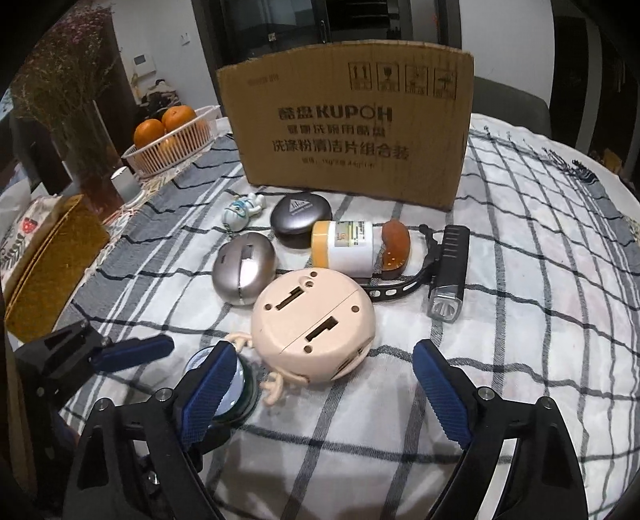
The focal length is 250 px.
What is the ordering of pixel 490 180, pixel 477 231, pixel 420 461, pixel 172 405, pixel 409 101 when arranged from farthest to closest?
pixel 490 180 → pixel 477 231 → pixel 409 101 → pixel 420 461 → pixel 172 405

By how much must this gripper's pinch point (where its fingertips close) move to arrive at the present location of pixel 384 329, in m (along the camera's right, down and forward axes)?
(0.037, -0.003, 0.020)

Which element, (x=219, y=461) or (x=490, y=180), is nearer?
(x=219, y=461)

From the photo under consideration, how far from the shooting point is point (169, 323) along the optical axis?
17.2 cm

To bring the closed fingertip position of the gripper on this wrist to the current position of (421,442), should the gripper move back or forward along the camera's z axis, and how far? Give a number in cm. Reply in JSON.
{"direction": "back", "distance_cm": 2.6}

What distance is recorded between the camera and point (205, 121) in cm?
41.4

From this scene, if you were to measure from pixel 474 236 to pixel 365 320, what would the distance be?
140 millimetres

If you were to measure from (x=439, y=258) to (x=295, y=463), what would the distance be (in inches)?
6.04

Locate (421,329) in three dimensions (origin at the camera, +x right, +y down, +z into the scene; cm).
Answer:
(6.2, 3.4, 14.5)

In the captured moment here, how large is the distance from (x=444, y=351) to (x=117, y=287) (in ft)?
1.057

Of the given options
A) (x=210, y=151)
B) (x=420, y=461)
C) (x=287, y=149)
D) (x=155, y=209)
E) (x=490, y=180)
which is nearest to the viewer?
(x=420, y=461)

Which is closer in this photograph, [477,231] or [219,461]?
[219,461]

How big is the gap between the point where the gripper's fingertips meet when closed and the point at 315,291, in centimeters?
2.9

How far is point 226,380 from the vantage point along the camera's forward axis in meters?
0.094

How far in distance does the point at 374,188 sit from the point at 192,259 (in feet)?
0.619

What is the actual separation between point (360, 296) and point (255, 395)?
85mm

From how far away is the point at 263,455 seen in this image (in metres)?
0.109

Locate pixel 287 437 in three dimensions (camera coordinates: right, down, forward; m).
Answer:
(-0.020, 0.090, 0.115)

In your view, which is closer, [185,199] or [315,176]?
[315,176]

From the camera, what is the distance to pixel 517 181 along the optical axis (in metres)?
0.238

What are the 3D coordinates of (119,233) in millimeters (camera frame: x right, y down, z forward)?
(-327, -68, 291)

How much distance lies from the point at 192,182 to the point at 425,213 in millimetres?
334

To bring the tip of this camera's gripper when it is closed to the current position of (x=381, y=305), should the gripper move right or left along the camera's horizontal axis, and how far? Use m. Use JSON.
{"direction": "right", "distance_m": 0.037}

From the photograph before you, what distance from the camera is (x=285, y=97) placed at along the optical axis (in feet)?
0.562

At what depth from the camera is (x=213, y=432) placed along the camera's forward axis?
94 mm

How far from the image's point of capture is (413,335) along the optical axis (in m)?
0.143

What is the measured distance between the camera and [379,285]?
171 mm
